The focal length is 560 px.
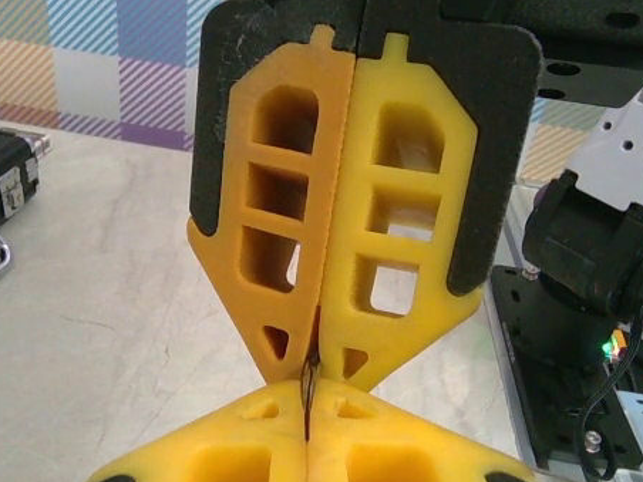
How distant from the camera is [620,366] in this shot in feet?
1.161

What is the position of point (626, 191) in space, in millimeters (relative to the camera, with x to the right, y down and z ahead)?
(189, -31, 350)

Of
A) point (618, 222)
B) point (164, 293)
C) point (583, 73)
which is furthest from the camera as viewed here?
point (164, 293)

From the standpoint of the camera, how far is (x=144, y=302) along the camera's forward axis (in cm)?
43.7

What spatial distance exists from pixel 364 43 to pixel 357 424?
0.053 m

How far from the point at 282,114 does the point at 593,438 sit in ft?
1.239

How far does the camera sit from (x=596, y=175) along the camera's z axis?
363mm

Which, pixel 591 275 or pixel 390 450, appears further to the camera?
pixel 591 275

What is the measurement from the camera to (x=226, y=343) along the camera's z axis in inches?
16.37

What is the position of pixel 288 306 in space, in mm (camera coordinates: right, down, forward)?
(-6, 11, 94)

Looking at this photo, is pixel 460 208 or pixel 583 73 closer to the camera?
pixel 460 208

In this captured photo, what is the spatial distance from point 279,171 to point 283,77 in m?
0.015

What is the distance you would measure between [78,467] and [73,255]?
0.671 ft

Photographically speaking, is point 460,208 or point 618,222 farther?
point 618,222

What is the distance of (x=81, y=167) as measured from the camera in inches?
23.19

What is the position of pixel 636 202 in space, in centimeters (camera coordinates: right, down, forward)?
(19.4, -2.4, 34.8)

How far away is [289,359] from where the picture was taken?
9.6 centimetres

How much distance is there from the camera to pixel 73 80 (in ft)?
2.311

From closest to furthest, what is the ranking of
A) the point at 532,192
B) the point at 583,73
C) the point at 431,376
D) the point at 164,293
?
the point at 583,73 → the point at 431,376 → the point at 164,293 → the point at 532,192

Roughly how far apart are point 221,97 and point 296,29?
0.053 feet

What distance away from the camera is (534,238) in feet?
1.276

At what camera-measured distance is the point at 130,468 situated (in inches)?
2.64

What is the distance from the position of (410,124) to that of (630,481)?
37.8cm
